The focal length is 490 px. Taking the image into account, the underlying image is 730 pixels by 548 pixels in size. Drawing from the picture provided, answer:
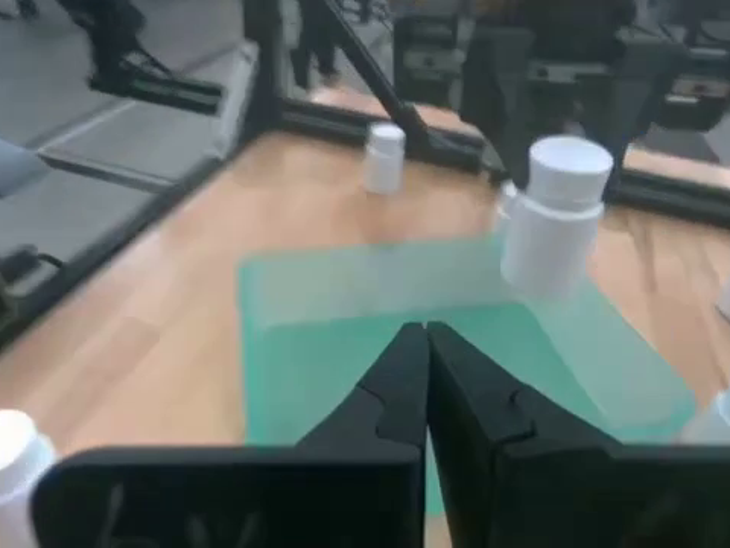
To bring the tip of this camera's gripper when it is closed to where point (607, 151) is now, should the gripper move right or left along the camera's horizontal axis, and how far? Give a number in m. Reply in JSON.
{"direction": "right", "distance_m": 0.107}

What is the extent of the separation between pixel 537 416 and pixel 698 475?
33mm

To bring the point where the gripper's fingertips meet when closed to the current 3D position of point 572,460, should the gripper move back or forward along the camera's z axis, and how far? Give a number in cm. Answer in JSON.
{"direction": "back", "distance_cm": 6.4}

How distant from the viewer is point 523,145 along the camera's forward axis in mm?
233

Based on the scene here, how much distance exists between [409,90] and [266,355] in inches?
8.27

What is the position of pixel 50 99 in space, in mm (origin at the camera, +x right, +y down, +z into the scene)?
(-1614, -895, 2577)

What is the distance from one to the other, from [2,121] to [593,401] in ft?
9.322

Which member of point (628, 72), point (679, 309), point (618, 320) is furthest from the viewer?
point (679, 309)

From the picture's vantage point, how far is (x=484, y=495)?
0.068 meters

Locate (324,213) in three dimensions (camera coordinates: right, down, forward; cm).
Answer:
(-4.2, -6.4, 53.0)

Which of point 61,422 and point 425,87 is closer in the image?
point 425,87

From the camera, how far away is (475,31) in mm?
252

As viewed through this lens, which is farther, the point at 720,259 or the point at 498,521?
the point at 720,259

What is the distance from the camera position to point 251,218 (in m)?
0.513

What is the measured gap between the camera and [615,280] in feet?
1.570

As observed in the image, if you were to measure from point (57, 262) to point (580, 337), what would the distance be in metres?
0.429

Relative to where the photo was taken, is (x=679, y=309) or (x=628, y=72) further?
(x=679, y=309)

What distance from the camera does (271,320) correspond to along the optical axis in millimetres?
387

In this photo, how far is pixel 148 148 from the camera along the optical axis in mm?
2283

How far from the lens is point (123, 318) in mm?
390

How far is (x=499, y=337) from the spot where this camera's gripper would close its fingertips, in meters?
0.312

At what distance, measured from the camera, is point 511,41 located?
243mm

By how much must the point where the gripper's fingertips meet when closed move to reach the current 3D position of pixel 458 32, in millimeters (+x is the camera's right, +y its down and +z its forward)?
(36, -145, 149)

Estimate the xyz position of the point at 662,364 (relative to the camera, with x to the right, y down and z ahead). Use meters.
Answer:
(0.184, 0.056, 0.301)

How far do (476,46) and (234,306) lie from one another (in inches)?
10.56

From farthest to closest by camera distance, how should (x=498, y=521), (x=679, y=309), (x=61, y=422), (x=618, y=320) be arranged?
1. (x=679, y=309)
2. (x=618, y=320)
3. (x=61, y=422)
4. (x=498, y=521)

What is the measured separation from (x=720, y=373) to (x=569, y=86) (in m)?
0.288
